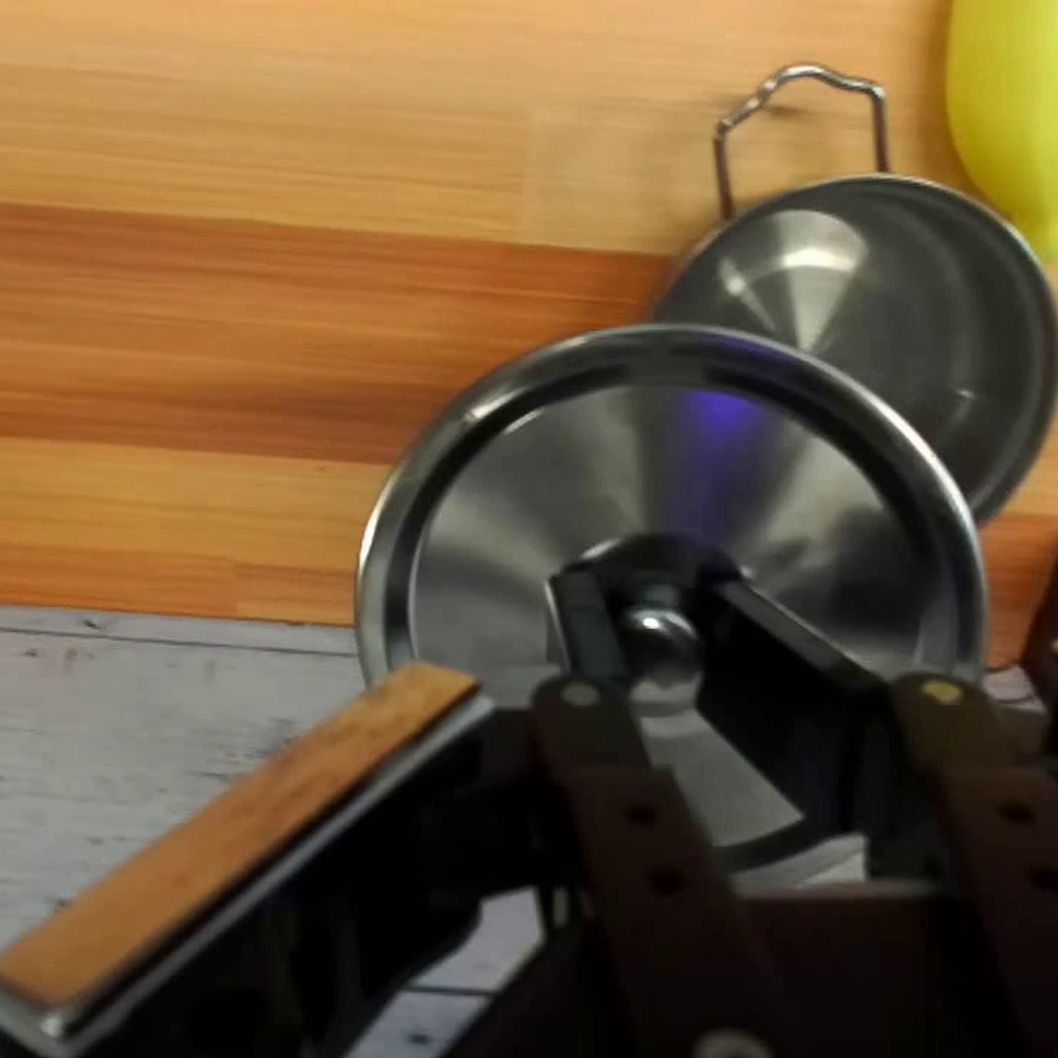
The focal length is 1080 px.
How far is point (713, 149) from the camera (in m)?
0.262
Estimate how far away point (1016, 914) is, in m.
0.081
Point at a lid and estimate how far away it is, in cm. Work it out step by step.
Position in the image: (661, 428)
Edges: (368, 526), (956, 490)
Apparent size = √((956 - 368)² + (526 - 490)²) = 589 px
True size ≈ 10.0 cm
Distance = focal length · true size / apparent size = 1080 · 10.0 / 589 = 18.3 cm
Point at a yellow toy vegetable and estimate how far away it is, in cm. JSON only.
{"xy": [1027, 46], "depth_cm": 22.4}
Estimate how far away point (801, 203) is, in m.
0.239
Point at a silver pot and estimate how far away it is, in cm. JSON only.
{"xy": [872, 269], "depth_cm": 24.7}
